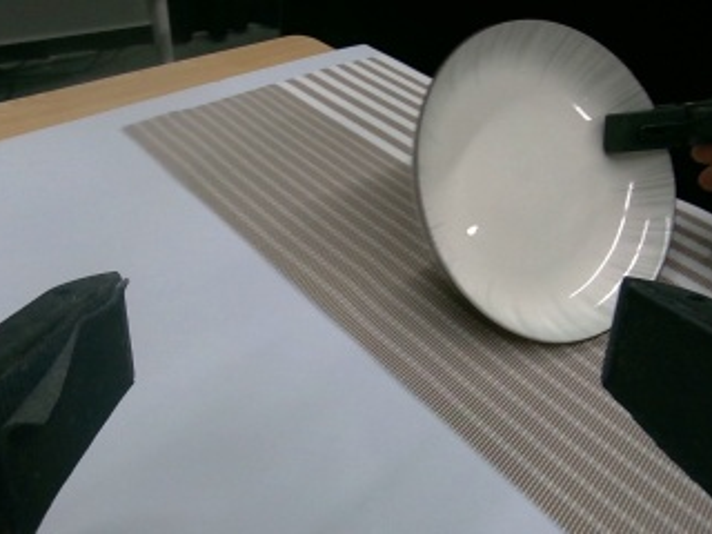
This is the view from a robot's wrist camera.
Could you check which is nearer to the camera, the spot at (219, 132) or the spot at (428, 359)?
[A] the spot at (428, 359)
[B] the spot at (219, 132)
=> [A]
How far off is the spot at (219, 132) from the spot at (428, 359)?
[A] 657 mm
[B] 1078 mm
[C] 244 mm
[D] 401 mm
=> [C]
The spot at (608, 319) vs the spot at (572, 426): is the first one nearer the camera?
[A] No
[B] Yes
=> [A]
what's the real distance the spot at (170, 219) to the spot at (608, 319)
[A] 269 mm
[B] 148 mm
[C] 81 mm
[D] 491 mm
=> [A]
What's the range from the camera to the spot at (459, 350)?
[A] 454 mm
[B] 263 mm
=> [B]
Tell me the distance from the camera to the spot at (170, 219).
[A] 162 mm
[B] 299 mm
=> [B]
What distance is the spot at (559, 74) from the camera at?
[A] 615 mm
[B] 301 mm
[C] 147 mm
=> [B]
